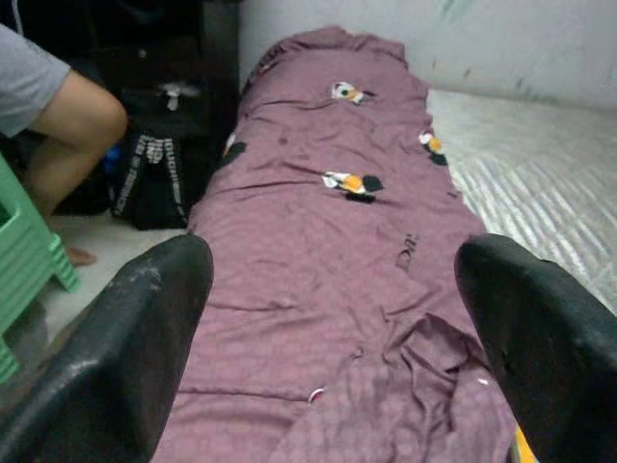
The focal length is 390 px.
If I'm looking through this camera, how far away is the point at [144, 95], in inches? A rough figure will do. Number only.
41

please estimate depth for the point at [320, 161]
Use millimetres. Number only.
821

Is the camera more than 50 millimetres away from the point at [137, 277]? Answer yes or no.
yes

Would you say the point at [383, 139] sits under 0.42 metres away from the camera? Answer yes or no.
no

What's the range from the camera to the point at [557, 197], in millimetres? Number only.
850

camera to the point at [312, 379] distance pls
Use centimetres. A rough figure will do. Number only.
42

